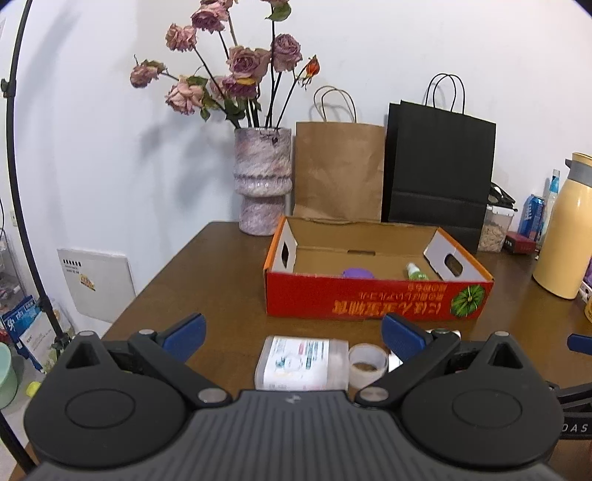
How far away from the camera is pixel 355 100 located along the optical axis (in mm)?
583

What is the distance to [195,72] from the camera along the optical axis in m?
0.571

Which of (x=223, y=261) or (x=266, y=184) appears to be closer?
(x=223, y=261)

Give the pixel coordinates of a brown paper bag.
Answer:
(339, 170)

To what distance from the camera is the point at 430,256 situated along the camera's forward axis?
1.703 feet

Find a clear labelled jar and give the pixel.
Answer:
[302,363]

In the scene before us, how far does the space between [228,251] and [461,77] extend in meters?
0.723

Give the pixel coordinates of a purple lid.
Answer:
[357, 273]

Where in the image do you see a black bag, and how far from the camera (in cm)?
(440, 173), 52.8 cm

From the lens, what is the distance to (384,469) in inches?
1.41

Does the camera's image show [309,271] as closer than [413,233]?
Yes

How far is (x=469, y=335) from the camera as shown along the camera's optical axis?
1.046ft

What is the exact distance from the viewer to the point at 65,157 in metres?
0.685

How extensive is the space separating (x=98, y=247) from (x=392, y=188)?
3.149 feet

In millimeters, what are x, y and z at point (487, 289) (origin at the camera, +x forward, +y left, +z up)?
(324, -277, -61)

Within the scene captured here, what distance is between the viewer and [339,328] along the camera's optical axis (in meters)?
0.342

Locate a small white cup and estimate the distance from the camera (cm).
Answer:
(367, 364), 27.1 cm

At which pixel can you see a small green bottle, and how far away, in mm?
[416,272], 429 mm

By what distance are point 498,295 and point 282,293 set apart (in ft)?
1.322

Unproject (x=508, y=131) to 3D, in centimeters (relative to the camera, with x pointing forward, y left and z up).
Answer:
(55.3, -60.4, 32.6)

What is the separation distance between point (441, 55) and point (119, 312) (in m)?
1.365

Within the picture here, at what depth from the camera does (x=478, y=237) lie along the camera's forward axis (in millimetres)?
565

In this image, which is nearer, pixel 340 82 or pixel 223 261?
pixel 223 261
